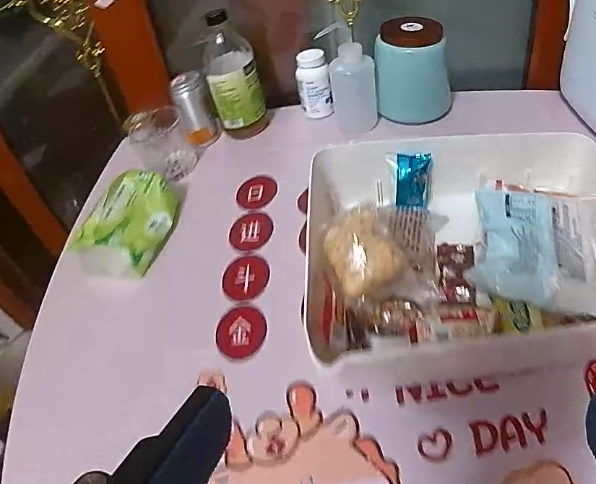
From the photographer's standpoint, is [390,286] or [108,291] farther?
[108,291]

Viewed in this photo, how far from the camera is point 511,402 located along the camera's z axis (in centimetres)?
32.7

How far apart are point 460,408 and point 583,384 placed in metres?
0.116

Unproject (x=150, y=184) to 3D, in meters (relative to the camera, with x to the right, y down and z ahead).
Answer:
(-0.190, -0.073, 0.541)

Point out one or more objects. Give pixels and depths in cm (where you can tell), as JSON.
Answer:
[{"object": "small blue packet", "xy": [412, 180], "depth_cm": 45.0}, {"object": "green tissue pack", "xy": [129, 223], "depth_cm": 52.3}, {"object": "glass", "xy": [154, 137]}, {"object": "teal canister", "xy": [412, 72], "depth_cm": 53.6}, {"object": "pale blue bag", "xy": [527, 252], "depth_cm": 32.7}]

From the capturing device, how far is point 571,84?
52.8cm

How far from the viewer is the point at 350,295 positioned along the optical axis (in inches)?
14.73

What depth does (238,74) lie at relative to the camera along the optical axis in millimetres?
572

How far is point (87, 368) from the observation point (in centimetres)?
44.6

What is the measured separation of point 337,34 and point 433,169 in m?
0.299

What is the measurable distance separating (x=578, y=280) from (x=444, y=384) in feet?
0.477

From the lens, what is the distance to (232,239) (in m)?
0.518

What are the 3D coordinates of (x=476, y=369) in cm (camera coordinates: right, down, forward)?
(14.3, 10.5, 33.1)

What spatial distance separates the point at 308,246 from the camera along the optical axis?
0.372 meters

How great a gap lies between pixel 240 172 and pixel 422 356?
38.6cm

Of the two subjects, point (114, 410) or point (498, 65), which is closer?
point (114, 410)

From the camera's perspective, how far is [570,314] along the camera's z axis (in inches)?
11.90

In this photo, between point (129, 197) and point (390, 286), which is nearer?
point (390, 286)
